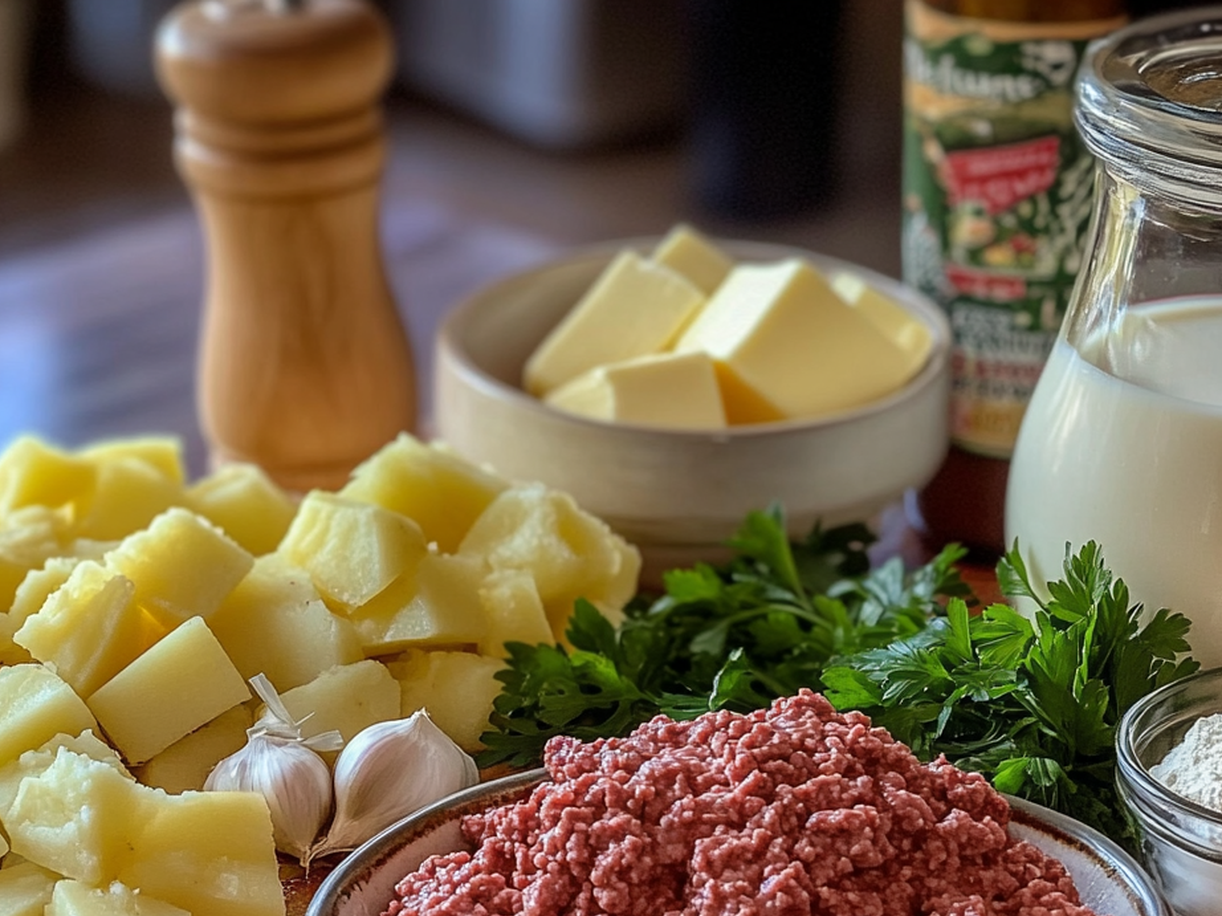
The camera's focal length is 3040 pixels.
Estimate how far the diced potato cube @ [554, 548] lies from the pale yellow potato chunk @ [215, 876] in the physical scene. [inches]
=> 5.4
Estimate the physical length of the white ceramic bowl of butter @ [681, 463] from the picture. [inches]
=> 5.4
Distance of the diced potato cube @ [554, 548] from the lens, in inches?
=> 29.5
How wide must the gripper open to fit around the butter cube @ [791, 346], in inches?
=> 2.3
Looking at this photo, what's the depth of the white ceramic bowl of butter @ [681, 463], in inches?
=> 31.7
